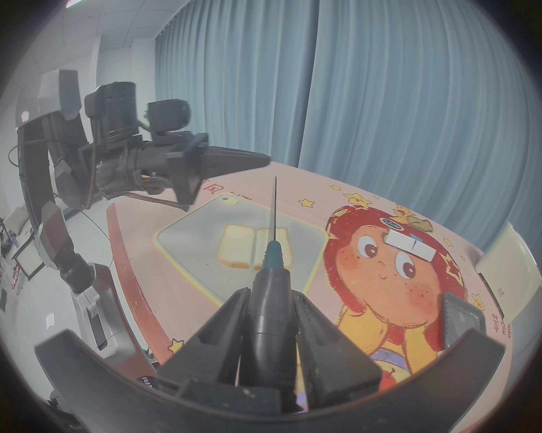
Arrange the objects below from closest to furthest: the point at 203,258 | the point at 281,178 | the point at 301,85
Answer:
1. the point at 203,258
2. the point at 281,178
3. the point at 301,85

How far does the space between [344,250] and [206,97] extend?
1828 mm

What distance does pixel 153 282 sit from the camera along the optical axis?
0.502 ft

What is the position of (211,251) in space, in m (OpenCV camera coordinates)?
(-0.087, 0.052, 0.205)

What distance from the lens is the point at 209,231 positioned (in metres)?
0.239

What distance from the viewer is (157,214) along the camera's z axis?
266 millimetres

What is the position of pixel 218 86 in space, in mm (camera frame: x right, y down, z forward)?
(-506, -1252, 1065)

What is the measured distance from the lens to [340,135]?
783mm

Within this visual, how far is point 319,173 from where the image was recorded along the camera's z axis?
98.4 cm

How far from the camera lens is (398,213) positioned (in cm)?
34.1

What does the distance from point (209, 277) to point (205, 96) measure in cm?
182.1

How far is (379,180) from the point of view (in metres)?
0.770

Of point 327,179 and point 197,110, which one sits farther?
point 197,110

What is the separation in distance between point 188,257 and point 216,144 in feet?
5.227

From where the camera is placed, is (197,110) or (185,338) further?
(197,110)

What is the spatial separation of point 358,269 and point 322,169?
89.7cm

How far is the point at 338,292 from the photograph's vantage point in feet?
0.547

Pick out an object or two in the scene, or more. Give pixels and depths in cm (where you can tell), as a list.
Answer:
- toasted bread slice (237, 254): 19.2 cm
- knife (274, 226)
